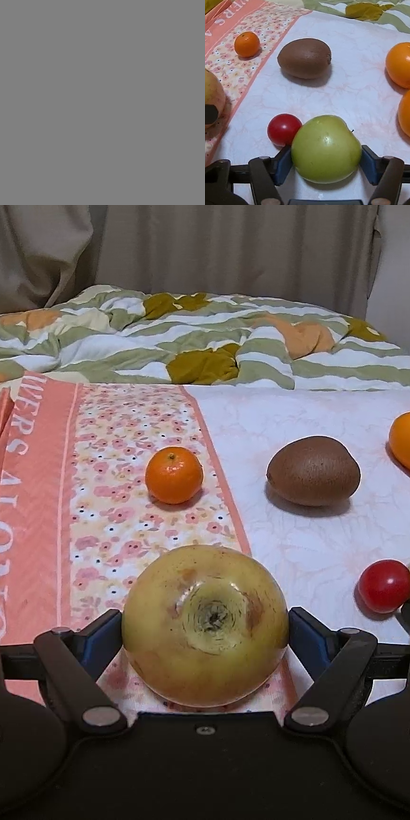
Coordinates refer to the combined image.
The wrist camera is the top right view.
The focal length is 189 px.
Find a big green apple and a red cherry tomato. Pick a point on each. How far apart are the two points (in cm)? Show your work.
Big green apple: pixel (325, 148), depth ~ 11.6 cm
Red cherry tomato: pixel (283, 129), depth ~ 15.8 cm
Difference across the image ~ 3.7 cm
Depth difference = 15.8 - 11.6 = 4.2 cm
Straight-line distance = sqrt(difference across the image**2 + depth difference**2) = sqrt(3.7**2 + 4.2**2) = 5.6 cm
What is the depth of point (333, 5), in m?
0.666
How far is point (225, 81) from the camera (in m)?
0.223
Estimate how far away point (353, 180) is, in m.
0.157
